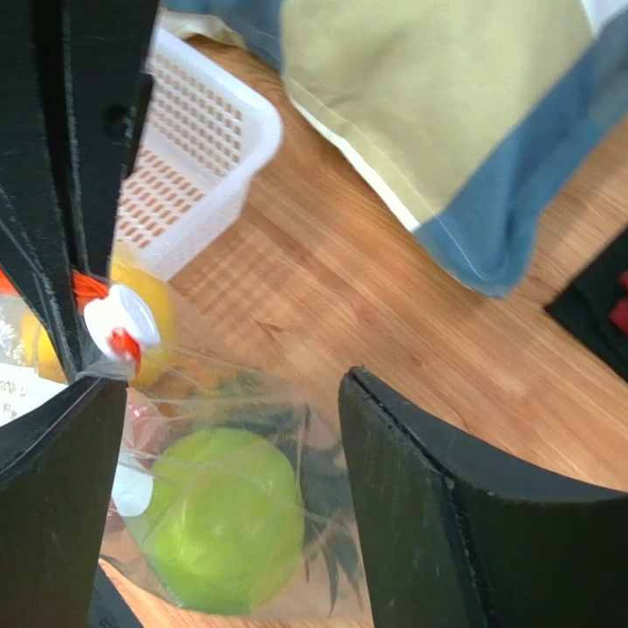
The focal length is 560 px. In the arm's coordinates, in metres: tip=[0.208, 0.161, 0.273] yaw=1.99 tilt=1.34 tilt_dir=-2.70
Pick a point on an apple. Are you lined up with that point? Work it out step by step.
Apple: at (224, 517)
Going straight down, the gripper lands at: (275, 505)
Gap right in the picture ~ -0.012 m
Gap up in the picture ~ -0.025 m
Picture right, in the arm's axes = (cos(yaw), sin(yaw)) = (cos(1.99), sin(1.99)) = (-0.407, 0.913)
Picture up, in the arm's axes = (-sin(yaw), cos(yaw)) = (-0.913, -0.407)
Move = gap right * picture right + gap up * picture up = -0.012 * (-0.407, 0.913) + (-0.025) * (-0.913, -0.407) = (0.028, -0.001) m
Goal = tip + move = (0.208, 0.161) + (0.028, -0.001) = (0.236, 0.160) m
Distance to move = sqrt(0.028**2 + (-0.001)**2) = 0.028 m
Lined up (within 0.02 m)? 0.028 >= 0.02, so no
